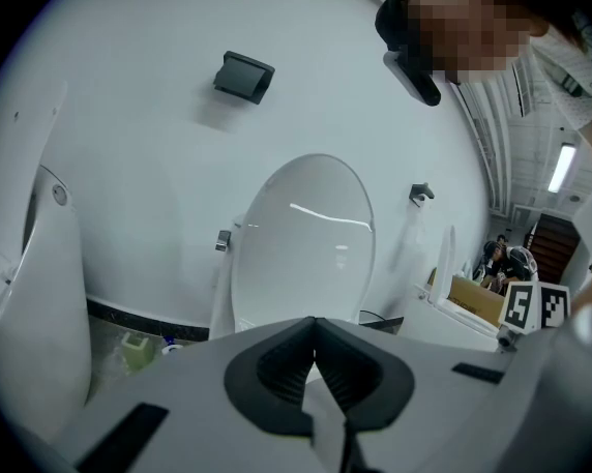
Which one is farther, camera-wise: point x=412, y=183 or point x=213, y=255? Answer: Point x=412, y=183
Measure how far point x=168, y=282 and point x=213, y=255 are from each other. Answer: 0.213 meters
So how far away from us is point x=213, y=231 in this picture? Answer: 0.519 meters
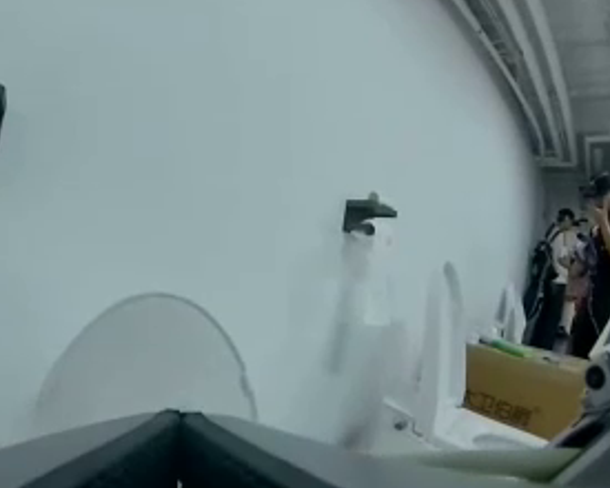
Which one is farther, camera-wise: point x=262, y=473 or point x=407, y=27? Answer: Point x=407, y=27
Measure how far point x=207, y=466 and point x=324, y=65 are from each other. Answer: 1.135 meters
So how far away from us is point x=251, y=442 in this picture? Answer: 0.088 meters
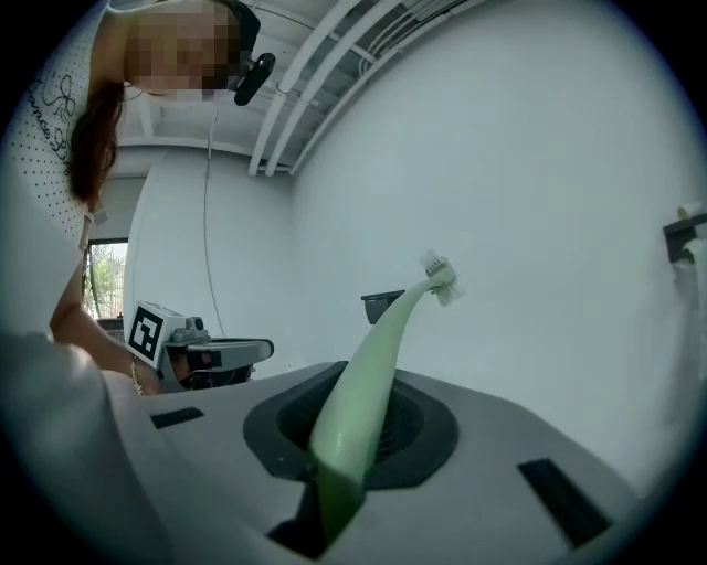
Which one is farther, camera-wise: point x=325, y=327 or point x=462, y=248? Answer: Point x=325, y=327
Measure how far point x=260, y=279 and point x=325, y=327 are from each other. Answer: 0.730 meters
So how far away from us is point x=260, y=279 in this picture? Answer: 1.352 meters
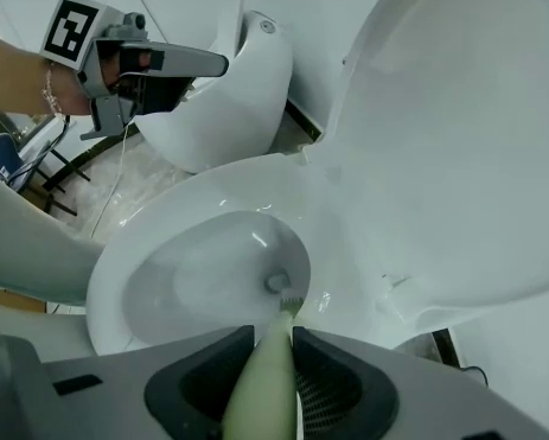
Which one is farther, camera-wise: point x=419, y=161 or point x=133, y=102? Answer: Point x=419, y=161
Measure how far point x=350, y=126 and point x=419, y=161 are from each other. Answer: 0.122 meters
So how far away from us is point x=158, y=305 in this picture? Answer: 0.297 meters
